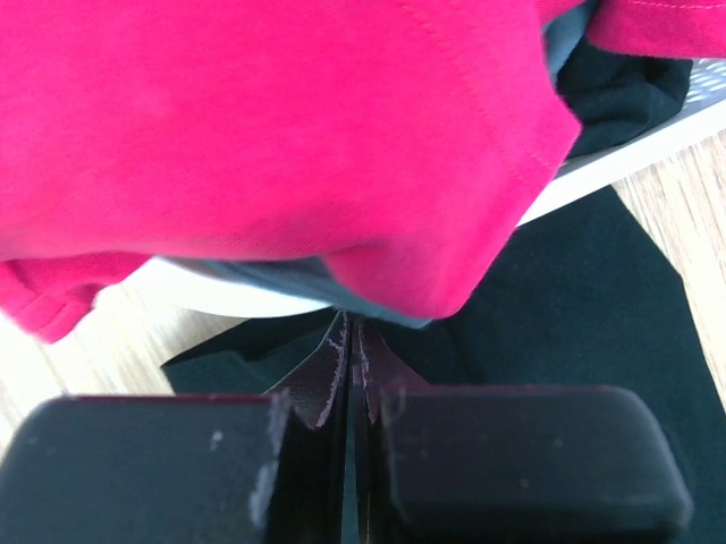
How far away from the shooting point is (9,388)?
21.0cm

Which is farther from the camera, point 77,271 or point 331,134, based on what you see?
point 77,271

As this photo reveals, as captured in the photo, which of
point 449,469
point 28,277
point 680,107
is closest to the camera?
point 449,469

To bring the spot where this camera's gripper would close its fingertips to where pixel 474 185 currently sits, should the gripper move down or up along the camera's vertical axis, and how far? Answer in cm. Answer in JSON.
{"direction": "up", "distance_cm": 4.0}

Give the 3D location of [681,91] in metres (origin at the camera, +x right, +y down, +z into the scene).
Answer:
(0.124, -0.072, 0.172)

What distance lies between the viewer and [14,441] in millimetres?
32

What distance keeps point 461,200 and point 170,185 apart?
0.206 feet

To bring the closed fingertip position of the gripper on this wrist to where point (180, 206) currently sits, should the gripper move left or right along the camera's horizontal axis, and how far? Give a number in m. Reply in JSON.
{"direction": "left", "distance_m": 0.028}

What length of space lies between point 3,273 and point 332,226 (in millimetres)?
88

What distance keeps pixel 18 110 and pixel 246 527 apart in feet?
0.22

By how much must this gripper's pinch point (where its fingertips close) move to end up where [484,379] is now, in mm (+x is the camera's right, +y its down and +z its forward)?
(69, 39, 92)

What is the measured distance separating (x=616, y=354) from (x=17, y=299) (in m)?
0.28

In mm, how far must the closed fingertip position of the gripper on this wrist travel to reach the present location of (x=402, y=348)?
91

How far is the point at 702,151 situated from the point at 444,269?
239 millimetres

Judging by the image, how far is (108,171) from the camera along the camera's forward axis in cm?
6.9

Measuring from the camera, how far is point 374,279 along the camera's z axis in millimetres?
109

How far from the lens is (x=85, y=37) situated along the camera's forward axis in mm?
60

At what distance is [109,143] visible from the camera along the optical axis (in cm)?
6.7

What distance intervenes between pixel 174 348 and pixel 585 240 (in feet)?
0.74

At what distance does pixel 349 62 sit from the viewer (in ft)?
0.24

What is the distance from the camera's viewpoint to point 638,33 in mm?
132

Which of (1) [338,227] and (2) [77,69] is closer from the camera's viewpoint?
(2) [77,69]

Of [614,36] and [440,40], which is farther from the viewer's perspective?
[614,36]

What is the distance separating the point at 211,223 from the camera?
78mm

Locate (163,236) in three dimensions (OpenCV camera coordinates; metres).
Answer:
(-0.036, -0.007, 0.080)

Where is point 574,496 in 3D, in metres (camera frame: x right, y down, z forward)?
(0.014, 0.015, 0.030)

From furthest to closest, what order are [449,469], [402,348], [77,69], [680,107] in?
1. [402,348]
2. [680,107]
3. [77,69]
4. [449,469]
